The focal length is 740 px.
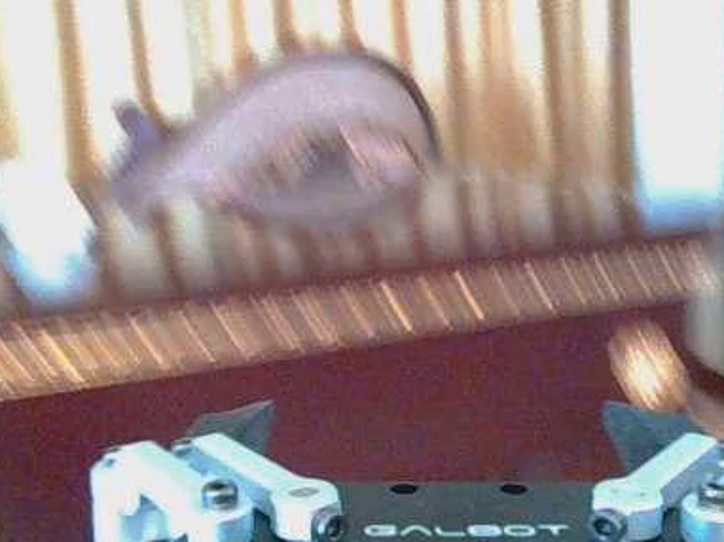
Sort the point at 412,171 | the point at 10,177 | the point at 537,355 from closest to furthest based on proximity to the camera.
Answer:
the point at 537,355 → the point at 412,171 → the point at 10,177

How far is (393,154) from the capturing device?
1.77 metres

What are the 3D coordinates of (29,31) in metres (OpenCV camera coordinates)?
(-1.016, -0.737, 2.300)

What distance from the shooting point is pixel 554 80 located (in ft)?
8.68

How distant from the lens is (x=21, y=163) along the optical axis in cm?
237.5

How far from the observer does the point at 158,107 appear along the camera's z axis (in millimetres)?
2381

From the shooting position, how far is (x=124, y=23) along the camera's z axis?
232.5 cm

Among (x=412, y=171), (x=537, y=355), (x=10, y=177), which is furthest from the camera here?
(x=10, y=177)

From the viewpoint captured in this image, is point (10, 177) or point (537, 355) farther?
point (10, 177)

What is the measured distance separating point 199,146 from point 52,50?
76.3 centimetres

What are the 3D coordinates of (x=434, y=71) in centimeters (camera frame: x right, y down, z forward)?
(25.8, -70.2, 256.9)

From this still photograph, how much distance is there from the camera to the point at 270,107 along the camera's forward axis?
1915 millimetres

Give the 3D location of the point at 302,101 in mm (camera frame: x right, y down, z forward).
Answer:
(-151, -439, 1916)

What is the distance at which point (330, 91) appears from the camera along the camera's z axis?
6.321 feet

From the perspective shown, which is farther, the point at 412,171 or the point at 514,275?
the point at 412,171

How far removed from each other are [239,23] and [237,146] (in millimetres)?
727

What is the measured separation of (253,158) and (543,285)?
1358mm

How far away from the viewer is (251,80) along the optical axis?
1939 millimetres

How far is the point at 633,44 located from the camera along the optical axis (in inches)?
104.88

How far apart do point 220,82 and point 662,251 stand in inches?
85.15

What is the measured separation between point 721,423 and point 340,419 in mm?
1779

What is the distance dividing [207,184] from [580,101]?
4.991 feet
